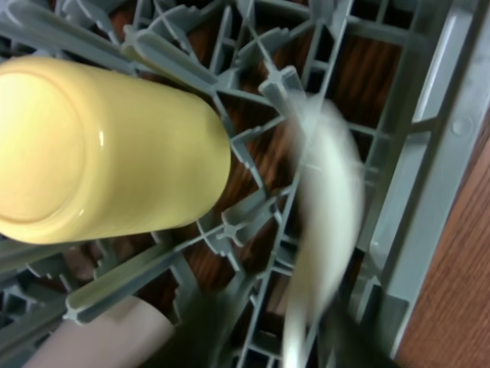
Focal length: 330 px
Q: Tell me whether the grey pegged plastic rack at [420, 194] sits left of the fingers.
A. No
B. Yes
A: A. No
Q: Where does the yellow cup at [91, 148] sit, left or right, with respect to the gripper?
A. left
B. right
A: A. left
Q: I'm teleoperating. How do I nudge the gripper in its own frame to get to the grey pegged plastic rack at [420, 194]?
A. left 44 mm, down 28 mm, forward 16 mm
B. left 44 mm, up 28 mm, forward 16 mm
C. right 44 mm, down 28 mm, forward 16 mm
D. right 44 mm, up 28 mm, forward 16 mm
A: D. right 44 mm, up 28 mm, forward 16 mm
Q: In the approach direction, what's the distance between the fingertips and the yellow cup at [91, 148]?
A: 16 mm.
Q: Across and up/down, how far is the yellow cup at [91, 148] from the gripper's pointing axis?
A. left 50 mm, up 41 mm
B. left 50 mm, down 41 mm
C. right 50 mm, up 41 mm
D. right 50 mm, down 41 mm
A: A. left 50 mm, up 41 mm
